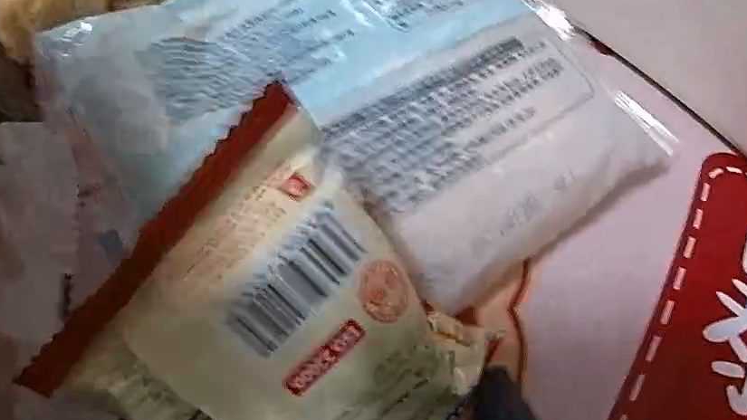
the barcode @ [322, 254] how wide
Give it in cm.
1.0 cm.
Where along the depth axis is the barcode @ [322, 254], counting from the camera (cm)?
9.1 cm.
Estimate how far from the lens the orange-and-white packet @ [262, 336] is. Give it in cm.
8.9 cm.
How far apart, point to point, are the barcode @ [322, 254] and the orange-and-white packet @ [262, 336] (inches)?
0.7 in.
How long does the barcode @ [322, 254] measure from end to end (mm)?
25 mm.
